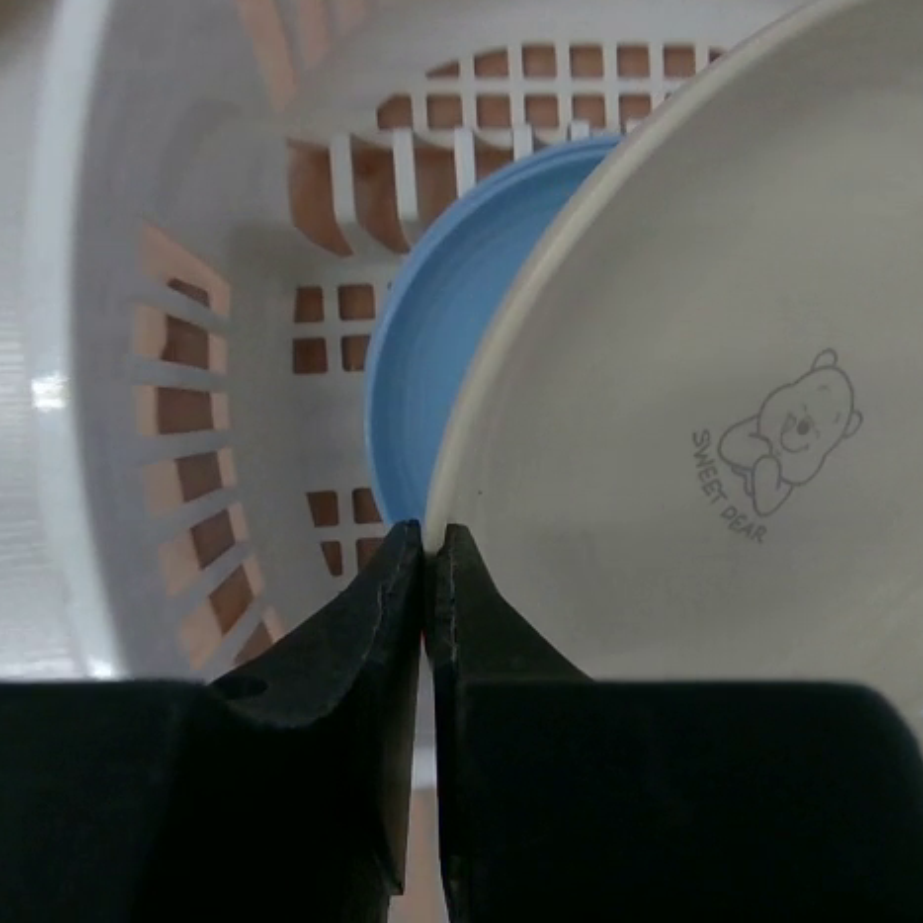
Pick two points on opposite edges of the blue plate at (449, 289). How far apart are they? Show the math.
True span ≈ 12.7 cm
Edge pixels: (371, 471), (536, 155)
Span in the image = √((536 - 371)² + (471 - 155)²) = 356 px
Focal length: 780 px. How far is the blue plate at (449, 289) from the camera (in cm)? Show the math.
Depth = focal length · true span / span in the image = 780 · 12.7 / 356 = 27.8 cm
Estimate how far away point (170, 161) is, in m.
0.212
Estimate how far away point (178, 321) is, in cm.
23.8
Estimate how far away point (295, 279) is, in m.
0.326
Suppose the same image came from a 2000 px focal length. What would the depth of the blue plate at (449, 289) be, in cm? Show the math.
Depth = focal length · true span / span in the image = 2000 · 12.7 / 356 = 71.3 cm
